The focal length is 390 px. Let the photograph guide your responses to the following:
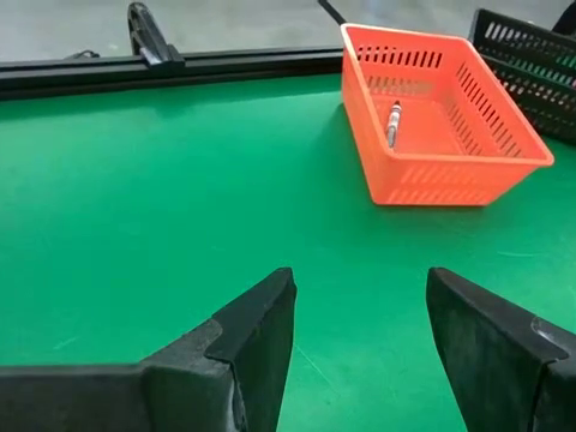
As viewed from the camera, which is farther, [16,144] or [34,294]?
[16,144]

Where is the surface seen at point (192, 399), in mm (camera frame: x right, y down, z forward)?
(-11, 21, 46)

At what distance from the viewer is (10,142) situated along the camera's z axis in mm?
262

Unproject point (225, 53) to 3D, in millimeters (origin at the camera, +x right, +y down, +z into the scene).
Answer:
(-53, -139, 340)

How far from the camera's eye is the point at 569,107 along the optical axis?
300mm

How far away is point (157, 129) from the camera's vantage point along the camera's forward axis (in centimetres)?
28.6

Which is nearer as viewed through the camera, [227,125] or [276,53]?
[227,125]

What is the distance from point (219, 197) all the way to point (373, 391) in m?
0.145

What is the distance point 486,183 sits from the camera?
24.3 cm

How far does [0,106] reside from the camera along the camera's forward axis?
284 mm

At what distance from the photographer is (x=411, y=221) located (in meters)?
0.258

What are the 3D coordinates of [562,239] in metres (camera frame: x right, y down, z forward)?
(0.198, 0.017, 0.262)

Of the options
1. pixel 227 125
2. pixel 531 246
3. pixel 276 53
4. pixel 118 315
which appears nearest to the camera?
pixel 118 315

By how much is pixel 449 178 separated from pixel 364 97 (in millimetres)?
74

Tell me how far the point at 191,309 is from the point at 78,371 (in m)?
0.171

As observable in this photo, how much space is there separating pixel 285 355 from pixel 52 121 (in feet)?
0.865

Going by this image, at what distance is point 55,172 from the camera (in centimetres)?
25.0

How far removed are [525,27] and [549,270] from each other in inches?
9.96

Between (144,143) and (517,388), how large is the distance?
0.265m

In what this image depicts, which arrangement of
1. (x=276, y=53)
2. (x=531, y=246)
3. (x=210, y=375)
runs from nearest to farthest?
(x=210, y=375) < (x=531, y=246) < (x=276, y=53)

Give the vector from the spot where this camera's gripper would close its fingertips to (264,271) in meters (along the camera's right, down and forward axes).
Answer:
(-0.033, 0.011, 0.113)

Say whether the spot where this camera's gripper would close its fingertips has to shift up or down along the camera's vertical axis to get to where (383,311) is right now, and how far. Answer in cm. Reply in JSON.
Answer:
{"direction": "down", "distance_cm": 3.3}

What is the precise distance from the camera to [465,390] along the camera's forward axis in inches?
3.11

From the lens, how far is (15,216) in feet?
0.742

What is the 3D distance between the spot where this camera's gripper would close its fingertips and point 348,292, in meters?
0.114

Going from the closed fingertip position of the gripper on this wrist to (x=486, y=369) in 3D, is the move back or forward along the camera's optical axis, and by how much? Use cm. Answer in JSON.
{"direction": "back", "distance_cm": 3.7}

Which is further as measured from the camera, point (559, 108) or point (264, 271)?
point (559, 108)
